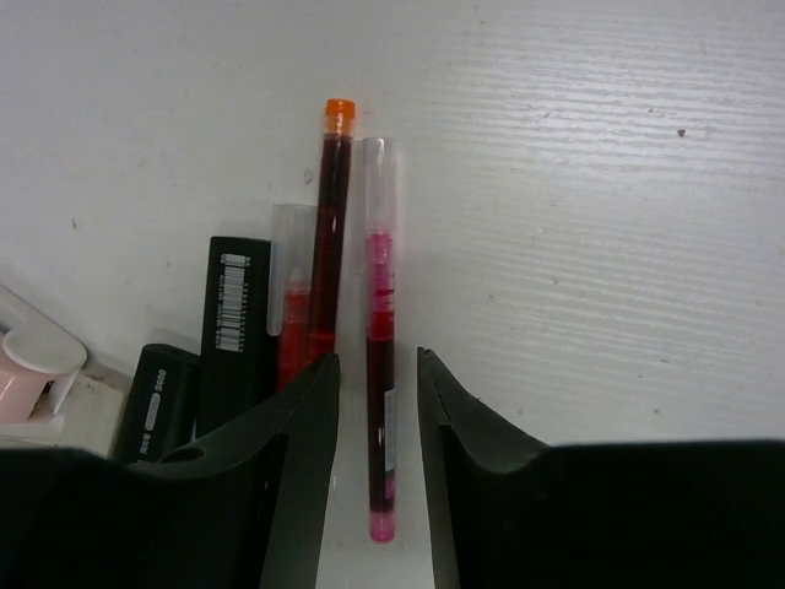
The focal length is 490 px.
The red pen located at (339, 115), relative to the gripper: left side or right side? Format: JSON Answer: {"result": "left"}
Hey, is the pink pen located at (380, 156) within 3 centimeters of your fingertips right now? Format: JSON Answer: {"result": false}
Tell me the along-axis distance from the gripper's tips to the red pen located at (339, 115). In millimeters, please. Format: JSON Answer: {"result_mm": 62}
